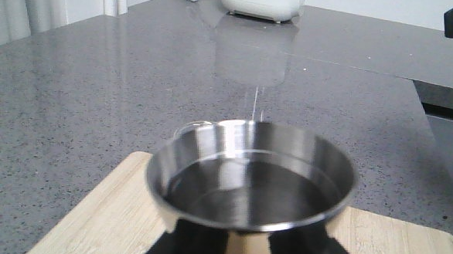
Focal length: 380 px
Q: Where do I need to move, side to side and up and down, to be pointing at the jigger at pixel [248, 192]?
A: right by 0.1 centimeters and up by 1.7 centimeters
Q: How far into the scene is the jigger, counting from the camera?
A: ~10.9 centimeters
